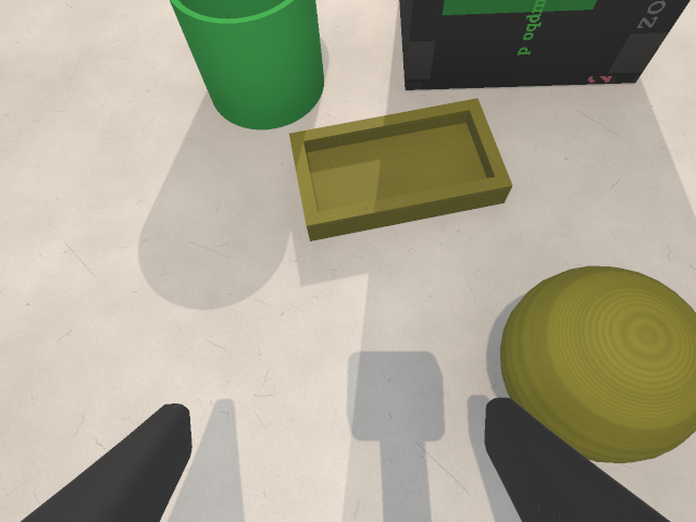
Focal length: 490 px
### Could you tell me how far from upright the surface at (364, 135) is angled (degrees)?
2

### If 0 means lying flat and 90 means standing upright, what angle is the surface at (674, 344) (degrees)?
11

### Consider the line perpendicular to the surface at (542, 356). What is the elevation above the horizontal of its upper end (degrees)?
39

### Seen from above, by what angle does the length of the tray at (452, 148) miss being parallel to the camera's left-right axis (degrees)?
11

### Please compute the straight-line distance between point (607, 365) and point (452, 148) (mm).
116

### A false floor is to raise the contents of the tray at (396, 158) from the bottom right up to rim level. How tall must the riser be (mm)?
8

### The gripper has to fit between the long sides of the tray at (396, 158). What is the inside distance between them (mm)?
34

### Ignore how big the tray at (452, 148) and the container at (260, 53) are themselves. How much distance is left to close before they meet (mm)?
15

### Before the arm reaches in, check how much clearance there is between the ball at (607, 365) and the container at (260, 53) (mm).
125

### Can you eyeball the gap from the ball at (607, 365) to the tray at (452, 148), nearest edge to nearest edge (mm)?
46

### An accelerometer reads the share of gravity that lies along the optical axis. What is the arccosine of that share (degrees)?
24

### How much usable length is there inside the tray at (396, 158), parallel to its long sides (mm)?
71

